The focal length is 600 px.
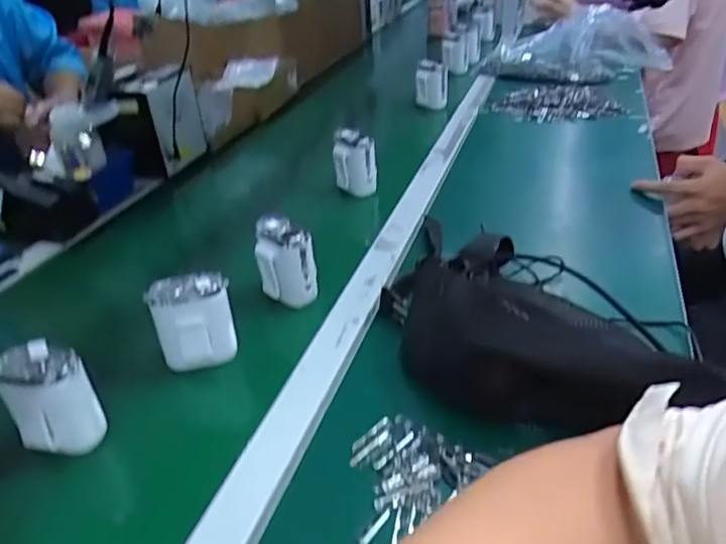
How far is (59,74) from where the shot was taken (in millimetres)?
1317

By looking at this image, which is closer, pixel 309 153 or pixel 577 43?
pixel 577 43

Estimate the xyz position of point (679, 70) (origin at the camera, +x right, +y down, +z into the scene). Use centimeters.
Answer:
(74.2, -47.4, 140.0)

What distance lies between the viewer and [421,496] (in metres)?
0.428

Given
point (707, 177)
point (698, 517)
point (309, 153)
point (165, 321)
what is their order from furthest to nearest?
point (309, 153)
point (707, 177)
point (165, 321)
point (698, 517)

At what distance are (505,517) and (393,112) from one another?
1125 millimetres

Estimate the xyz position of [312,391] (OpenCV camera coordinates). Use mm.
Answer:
(-45, 105, 522)

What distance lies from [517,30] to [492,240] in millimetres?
1344

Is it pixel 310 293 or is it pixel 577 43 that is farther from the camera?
pixel 577 43

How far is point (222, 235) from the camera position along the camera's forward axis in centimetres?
106.1

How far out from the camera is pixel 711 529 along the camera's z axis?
0.851 ft

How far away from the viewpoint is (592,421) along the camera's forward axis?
45.7 cm

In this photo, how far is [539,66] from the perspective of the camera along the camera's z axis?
130.7cm

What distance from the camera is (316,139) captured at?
1.480 meters

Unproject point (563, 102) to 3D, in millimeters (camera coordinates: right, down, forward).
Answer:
(368, -312, 1097)

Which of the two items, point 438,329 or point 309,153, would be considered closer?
point 438,329

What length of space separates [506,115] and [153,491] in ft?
2.898

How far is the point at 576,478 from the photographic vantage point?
316 millimetres

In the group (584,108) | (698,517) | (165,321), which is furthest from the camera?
(584,108)

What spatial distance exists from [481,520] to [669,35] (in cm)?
141.6

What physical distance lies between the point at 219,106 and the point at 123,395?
2.080 ft

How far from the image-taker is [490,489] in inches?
12.12

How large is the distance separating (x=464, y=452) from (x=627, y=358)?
0.454 ft
